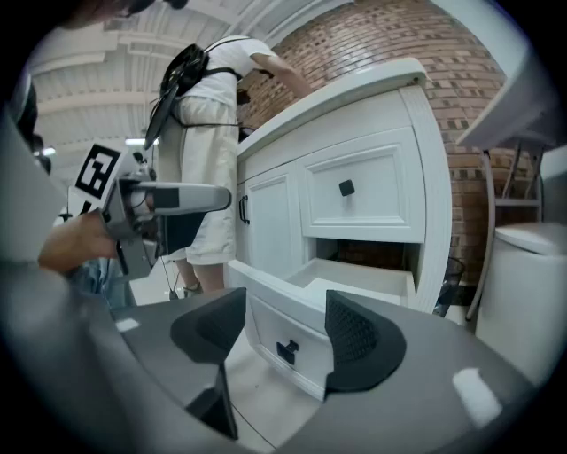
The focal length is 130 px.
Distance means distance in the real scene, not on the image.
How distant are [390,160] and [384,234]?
14.4 cm

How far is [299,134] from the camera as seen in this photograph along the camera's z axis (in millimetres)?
333

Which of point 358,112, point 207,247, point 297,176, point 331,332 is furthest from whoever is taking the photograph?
point 207,247

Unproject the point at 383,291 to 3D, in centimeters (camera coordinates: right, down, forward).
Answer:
(21.6, 14.4, 23.6)

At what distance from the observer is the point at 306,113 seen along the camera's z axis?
0.276 m

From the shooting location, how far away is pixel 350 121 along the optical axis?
23.4 cm

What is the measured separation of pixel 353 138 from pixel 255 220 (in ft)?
1.415

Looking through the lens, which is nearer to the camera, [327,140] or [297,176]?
[327,140]

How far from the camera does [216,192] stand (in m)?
0.125

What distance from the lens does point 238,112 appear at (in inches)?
52.01

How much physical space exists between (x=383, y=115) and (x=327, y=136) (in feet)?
0.437

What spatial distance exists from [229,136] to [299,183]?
36.3 cm

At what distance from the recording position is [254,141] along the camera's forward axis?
1.346 ft

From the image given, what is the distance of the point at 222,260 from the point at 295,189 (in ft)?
1.156

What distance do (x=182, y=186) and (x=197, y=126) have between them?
0.492m

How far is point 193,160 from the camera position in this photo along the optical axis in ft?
1.304

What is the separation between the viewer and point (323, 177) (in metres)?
0.309

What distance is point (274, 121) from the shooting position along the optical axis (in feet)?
1.113

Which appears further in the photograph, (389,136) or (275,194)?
(275,194)

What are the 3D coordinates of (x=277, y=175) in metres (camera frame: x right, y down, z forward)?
(-0.021, -0.162, 0.414)

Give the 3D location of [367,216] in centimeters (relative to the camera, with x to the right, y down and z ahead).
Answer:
(17.4, -1.8, 25.5)

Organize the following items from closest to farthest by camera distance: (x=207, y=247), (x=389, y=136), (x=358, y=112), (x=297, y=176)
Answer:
(x=389, y=136)
(x=358, y=112)
(x=297, y=176)
(x=207, y=247)

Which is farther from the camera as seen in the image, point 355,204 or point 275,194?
point 275,194
